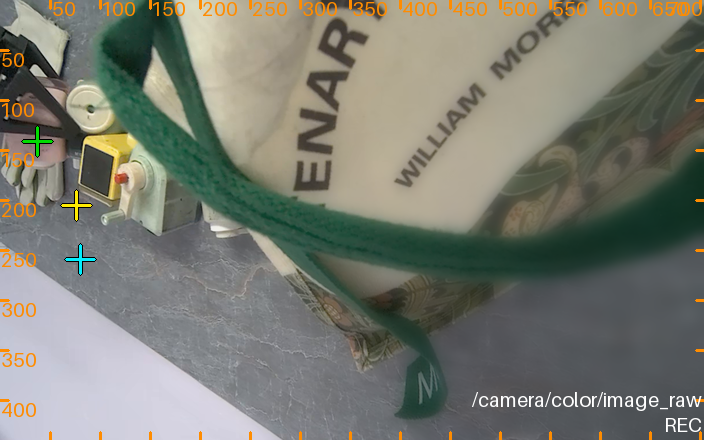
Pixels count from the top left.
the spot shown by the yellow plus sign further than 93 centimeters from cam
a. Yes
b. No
b
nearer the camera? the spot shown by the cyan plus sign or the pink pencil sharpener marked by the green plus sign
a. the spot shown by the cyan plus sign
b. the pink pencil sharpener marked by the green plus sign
b
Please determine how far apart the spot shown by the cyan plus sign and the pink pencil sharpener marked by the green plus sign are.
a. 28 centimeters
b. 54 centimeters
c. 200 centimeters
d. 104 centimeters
a
